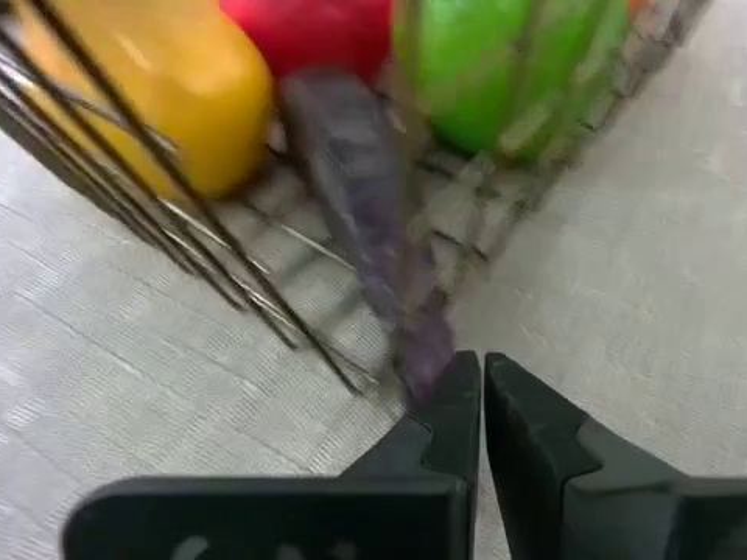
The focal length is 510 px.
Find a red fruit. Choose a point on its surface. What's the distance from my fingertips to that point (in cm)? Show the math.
Where the fingertips would meet: pixel (482, 372), depth ~ 11.0 cm
Red fruit: pixel (304, 31), depth ~ 17.0 cm
Forward = object depth - fingertip depth = 17.0 - 11.0 = 6.0 cm
Right of the fingertips ~ -5.4 cm
Down from the fingertips ~ -10.5 cm
Distance = sqrt(forward**2 + right**2 + down**2) = sqrt(6.0**2 + (-5.4)**2 + (-10.5)**2) = 13.2 cm
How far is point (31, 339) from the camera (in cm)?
17.1
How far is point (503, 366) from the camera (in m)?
0.095
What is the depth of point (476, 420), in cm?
7.5
